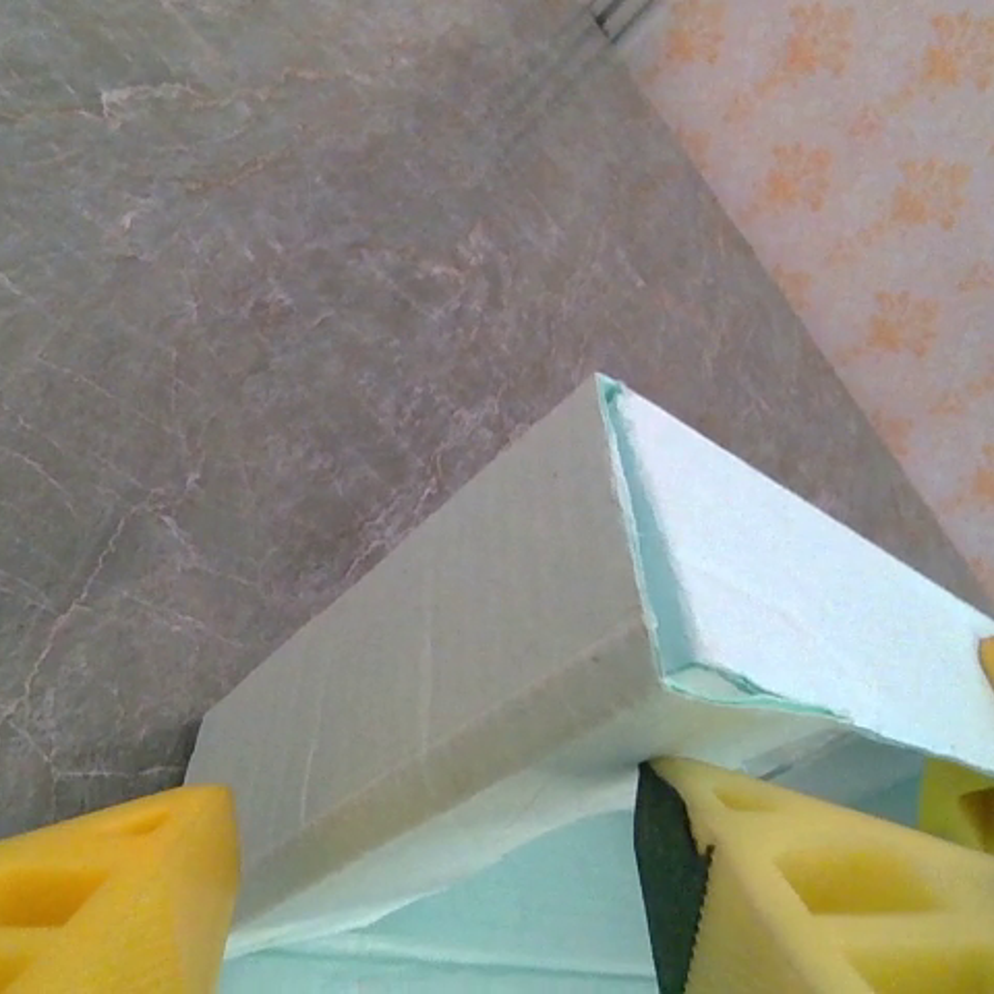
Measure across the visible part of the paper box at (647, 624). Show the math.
True size ≈ 12.3 cm
Edges: (202, 729), (902, 565)
Size in pixels = √((902 - 202)² + (729 - 565)²) = 719 px
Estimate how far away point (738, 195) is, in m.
0.662
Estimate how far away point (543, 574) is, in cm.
9.1
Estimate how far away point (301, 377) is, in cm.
21.6
